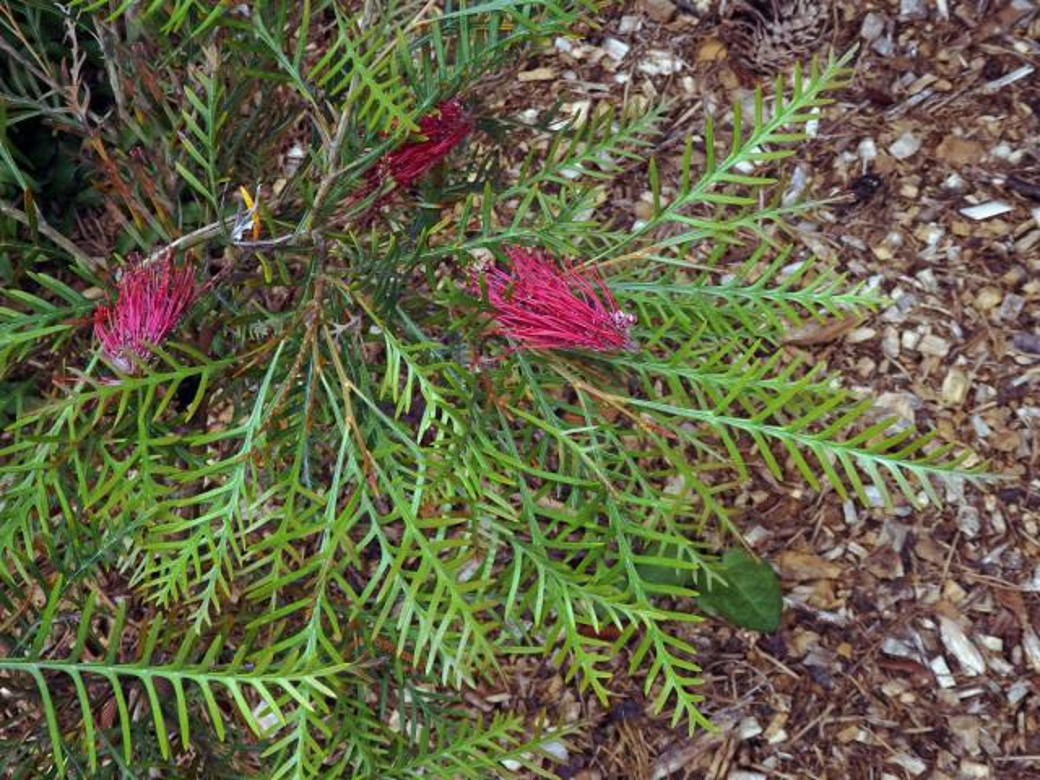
Q1. distance camera the red flower spike located at column 554, row 306
A: 1074 mm
B: 1854 mm
C: 622 mm
D: 361 mm
A1. C

Q2. Which is closest to the camera between the surface at column 538, row 317 and the surface at column 1026, row 233?
A: the surface at column 1026, row 233
B: the surface at column 538, row 317
A2. B

Q3. Does the surface at column 1031, row 199 lie beyond 2000 mm of the camera?
A: Yes
B: No
A3. B

Q4. quick q: the surface at column 920, row 319 under 2000 mm from the cam?
A: No
B: Yes
A4. B

Q5. Measure the straight-line distance from the red flower spike located at column 554, row 306 to the surface at column 1026, row 233.
A: 199 mm
B: 422 mm
A5. B

Q6. distance from the surface at column 538, row 317 to the surface at column 1031, row 199?
A: 758 mm
B: 252 mm
C: 437 mm
D: 1314 mm
A6. C

